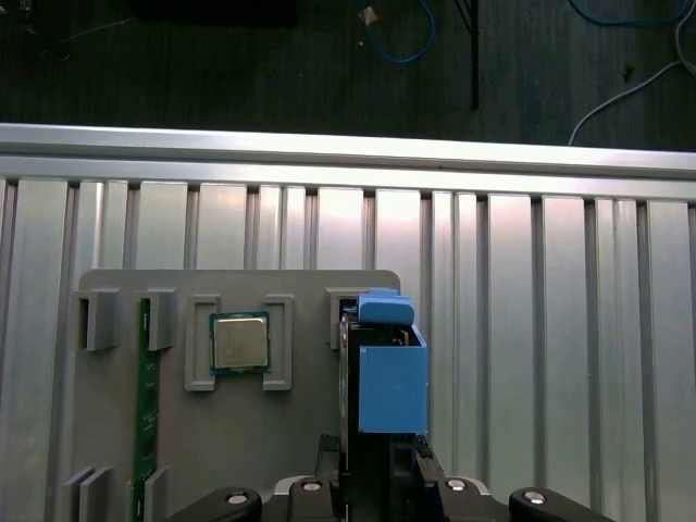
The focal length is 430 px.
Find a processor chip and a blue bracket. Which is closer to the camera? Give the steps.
Processor chip: at (240, 343), depth ≈ 26.1 cm
Blue bracket: at (390, 381), depth ≈ 12.1 cm
Comparison: 12.1 < 26.1
Closer to the camera: blue bracket
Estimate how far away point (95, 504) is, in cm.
24.7
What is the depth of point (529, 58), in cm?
118.4
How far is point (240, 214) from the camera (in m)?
0.287
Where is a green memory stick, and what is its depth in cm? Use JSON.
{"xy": [143, 404], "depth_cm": 24.7}
